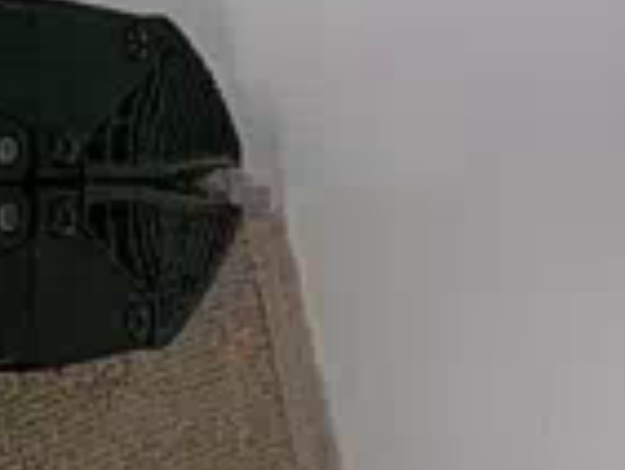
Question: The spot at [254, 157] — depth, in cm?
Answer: Approx. 21.7 cm.

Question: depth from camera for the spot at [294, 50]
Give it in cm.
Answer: Approx. 21.8 cm.

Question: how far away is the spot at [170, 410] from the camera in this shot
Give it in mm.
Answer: Approx. 216 mm.

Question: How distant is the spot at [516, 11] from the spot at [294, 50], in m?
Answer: Approx. 0.056 m.

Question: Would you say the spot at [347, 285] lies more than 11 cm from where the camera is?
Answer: Yes.

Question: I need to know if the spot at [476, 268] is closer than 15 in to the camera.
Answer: Yes.

